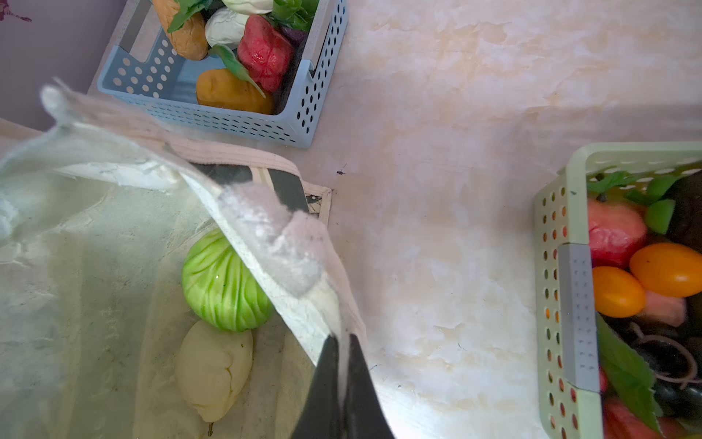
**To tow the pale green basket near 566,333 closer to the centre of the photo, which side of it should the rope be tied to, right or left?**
left

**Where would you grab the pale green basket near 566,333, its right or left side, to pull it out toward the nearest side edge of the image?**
right

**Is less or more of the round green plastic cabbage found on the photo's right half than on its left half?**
less

